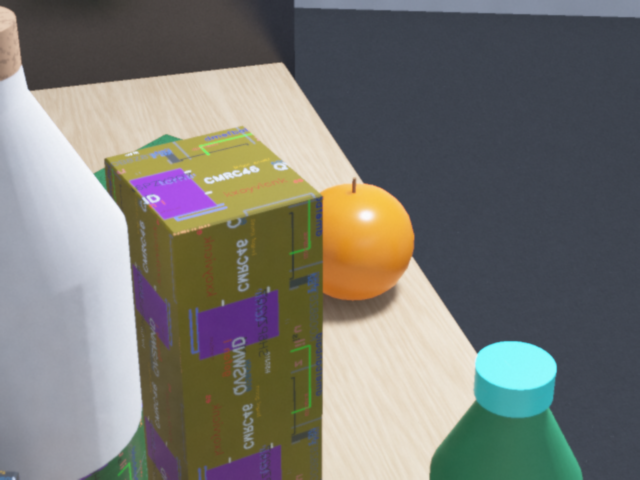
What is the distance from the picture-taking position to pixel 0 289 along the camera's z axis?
1.391 ft

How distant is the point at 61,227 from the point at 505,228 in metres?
2.413

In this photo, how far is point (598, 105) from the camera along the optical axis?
10.887 ft

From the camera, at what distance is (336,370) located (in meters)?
0.786

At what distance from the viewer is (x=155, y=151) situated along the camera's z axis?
23.20 inches

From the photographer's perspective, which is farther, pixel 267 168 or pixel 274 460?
pixel 274 460

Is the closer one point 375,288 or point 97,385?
point 97,385

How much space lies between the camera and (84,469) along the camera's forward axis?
47.0cm

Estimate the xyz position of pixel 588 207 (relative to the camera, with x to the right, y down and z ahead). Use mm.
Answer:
(575, -70, 2877)

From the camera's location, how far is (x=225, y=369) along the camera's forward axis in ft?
1.882

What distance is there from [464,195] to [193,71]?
181.8 cm

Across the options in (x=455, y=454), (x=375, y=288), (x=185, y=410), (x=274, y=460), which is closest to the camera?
(x=455, y=454)

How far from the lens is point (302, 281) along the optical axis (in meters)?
0.572

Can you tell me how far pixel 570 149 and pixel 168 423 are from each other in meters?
2.613

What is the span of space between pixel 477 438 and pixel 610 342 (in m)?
1.999

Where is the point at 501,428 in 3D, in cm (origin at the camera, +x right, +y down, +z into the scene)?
(6.8, 7.0, 50.1)

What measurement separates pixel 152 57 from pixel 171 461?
592mm

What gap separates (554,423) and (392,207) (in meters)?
0.327

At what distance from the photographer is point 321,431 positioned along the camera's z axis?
620 millimetres

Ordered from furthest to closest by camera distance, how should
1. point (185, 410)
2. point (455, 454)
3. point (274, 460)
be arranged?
point (274, 460)
point (185, 410)
point (455, 454)

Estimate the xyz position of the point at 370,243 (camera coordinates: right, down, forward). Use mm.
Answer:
(30, 2, 808)

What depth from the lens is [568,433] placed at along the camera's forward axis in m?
2.222

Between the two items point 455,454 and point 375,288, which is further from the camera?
point 375,288
